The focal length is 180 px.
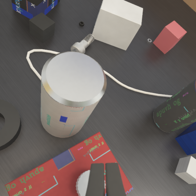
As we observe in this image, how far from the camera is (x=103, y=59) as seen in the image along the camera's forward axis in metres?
0.362

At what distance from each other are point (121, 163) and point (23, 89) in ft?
0.625

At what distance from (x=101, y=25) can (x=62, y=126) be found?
0.217m

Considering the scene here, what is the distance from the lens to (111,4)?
0.330m

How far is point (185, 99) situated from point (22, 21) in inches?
12.48

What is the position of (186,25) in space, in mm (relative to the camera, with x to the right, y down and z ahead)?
(245, -200, 498)

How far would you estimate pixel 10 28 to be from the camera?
0.334 metres

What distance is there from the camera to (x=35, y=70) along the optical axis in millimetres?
306

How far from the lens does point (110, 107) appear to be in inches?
12.53

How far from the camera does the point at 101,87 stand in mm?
184

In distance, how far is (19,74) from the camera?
299 millimetres

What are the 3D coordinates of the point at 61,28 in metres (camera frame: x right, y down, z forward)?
(-0.073, -0.138, 0.367)

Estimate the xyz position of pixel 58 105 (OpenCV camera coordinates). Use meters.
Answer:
(-0.037, 0.007, 0.174)

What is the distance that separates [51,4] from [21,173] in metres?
0.313

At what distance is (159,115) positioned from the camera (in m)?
0.312

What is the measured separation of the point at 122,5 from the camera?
1.107 feet

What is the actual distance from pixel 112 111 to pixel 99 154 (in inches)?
4.23
